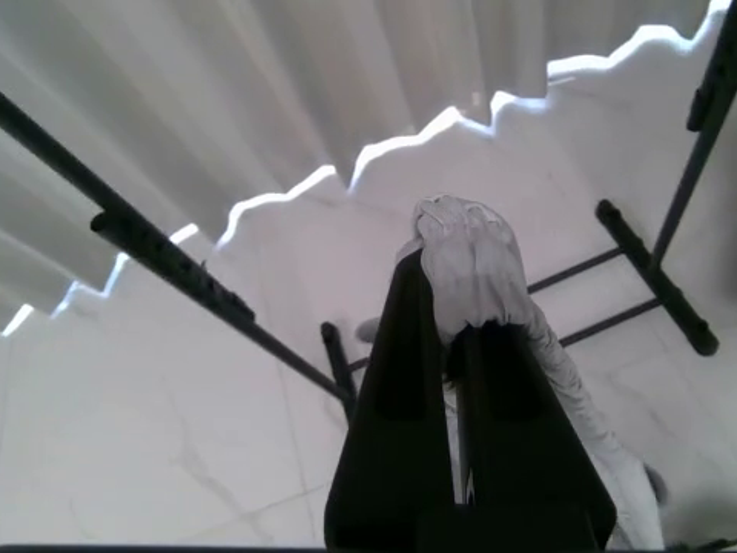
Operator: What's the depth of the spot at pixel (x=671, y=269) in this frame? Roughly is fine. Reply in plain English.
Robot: Approximately 1047 millimetres.
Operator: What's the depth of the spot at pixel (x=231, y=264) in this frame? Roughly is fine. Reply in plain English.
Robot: Approximately 1424 millimetres.
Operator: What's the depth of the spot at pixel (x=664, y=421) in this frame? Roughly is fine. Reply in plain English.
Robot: Approximately 919 millimetres.
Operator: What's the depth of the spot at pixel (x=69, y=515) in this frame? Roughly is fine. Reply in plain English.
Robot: Approximately 1216 millimetres.
